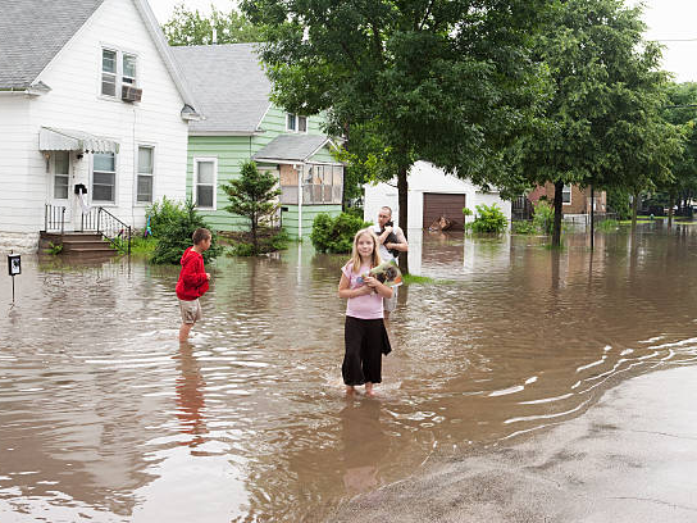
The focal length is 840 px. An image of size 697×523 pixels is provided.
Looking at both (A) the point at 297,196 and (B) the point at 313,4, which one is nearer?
(B) the point at 313,4

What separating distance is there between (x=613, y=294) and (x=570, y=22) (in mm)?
16262

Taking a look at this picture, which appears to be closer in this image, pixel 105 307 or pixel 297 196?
pixel 105 307

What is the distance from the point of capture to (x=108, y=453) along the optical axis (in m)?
6.33

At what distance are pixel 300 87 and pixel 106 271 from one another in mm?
6275

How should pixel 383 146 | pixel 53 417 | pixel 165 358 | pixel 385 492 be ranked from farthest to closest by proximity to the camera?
pixel 383 146 → pixel 165 358 → pixel 53 417 → pixel 385 492

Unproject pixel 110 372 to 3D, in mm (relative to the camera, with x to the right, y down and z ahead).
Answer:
(-2570, 1198, 9115)

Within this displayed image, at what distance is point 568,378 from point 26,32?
2131 centimetres

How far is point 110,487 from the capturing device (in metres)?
5.59

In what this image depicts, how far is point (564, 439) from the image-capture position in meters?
6.85

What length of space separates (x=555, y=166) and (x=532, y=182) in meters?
2.88

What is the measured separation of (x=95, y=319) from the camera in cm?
1257

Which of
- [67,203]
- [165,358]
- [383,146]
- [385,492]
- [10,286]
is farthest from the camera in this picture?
[67,203]

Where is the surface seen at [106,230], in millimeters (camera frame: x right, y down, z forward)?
(-7498, -975, 26177)

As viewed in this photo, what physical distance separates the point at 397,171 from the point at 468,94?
2903 mm

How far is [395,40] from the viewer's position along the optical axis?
16.8 metres

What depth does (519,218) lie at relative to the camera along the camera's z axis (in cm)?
5694

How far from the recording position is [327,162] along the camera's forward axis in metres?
35.5

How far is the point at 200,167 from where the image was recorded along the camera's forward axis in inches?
1316

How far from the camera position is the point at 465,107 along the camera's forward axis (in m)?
16.9

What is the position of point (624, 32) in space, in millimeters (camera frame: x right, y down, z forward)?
(10049, -8325, 30367)

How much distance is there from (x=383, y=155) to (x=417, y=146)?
2.04 metres

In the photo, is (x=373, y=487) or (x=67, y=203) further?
(x=67, y=203)
